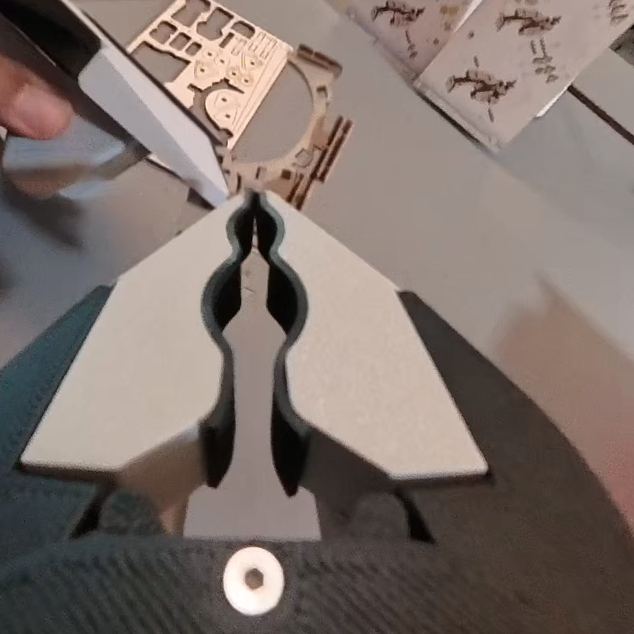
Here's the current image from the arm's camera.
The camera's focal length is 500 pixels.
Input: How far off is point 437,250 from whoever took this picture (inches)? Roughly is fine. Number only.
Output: 13
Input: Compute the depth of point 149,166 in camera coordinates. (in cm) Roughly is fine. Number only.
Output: 26
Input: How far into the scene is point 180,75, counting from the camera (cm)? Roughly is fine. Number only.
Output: 29
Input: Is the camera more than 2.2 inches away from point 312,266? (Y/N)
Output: Y
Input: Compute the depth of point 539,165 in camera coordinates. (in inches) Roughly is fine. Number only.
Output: 17
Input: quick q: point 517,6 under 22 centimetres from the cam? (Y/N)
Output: N
